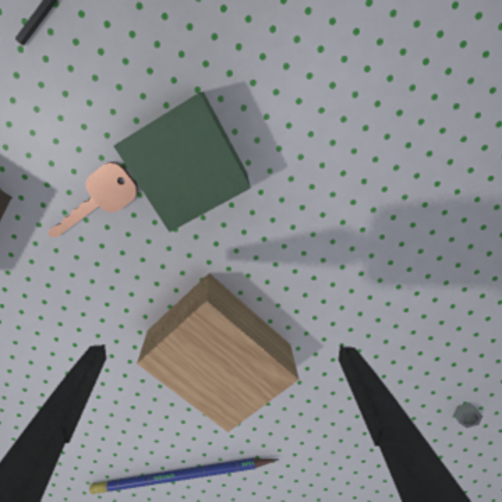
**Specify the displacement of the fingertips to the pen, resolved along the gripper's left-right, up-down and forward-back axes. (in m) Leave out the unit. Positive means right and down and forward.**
-0.029, 0.160, 0.080

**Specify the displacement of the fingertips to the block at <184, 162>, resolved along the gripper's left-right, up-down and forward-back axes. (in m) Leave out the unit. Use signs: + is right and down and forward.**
-0.016, -0.058, 0.049

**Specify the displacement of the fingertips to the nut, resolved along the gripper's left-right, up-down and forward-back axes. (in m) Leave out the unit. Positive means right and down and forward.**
0.152, 0.101, 0.077

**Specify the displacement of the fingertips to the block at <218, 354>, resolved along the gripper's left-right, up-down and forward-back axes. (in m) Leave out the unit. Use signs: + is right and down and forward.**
-0.002, 0.040, 0.052

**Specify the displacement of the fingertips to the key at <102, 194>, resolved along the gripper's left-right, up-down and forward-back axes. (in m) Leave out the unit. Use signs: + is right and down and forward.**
-0.061, -0.037, 0.079

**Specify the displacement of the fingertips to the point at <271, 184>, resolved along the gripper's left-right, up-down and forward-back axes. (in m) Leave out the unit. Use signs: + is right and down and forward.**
0.024, -0.041, 0.082

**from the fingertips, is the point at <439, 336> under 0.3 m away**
yes

